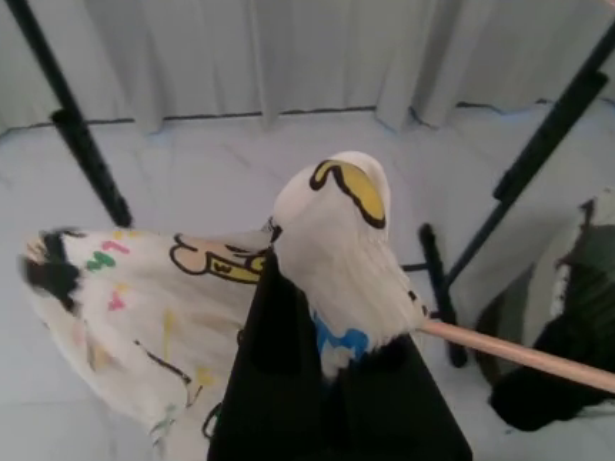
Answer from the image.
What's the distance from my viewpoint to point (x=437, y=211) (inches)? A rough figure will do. About 56 in
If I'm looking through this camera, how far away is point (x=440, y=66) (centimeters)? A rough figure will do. About 140 cm
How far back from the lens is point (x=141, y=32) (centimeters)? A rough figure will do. About 124 cm
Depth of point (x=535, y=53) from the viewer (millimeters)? About 1426 mm
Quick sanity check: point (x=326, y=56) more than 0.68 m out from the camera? Yep
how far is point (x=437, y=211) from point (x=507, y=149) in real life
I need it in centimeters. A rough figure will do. About 36 cm
